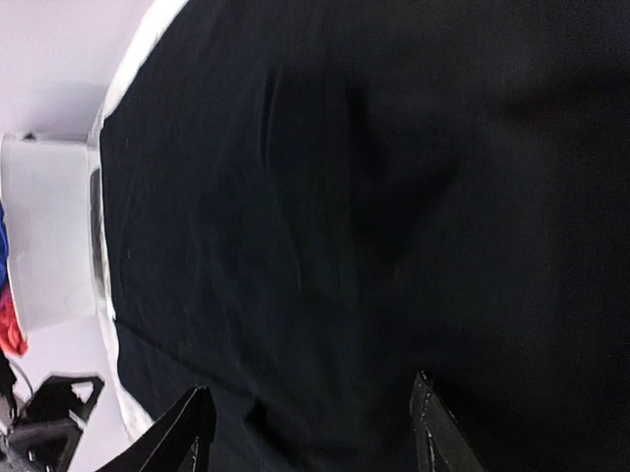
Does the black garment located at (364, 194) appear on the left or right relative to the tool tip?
right
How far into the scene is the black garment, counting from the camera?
10.8 centimetres
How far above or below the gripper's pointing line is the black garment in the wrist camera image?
5.2 centimetres up
